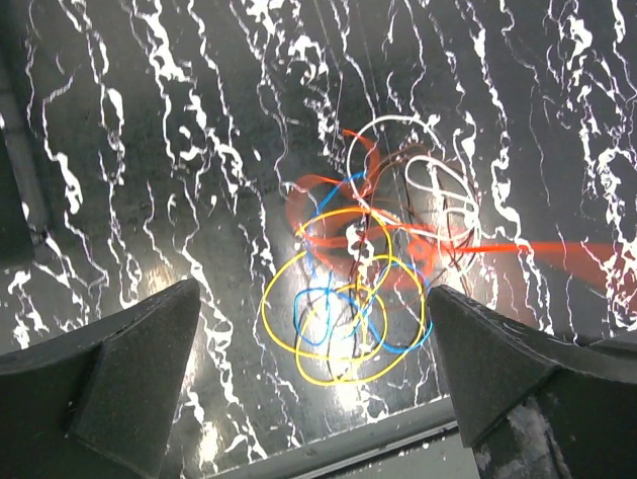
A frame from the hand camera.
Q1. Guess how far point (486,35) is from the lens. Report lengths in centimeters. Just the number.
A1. 41.7

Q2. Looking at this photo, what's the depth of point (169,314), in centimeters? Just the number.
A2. 11.6

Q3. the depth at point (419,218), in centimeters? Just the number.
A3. 40.8

